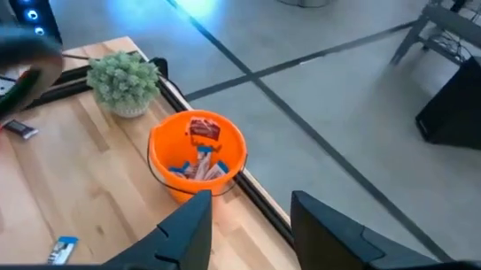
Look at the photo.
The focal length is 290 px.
To set a sponge in the opposite half of the image from the fuzzy potted plant, should the robot put it in the right or left half?
(A) right (B) left
(A)
With the camera turning rightward, would whatever is at the centre of the current view leave the shot earlier or later than the fuzzy potted plant?
(A) earlier (B) later
(B)
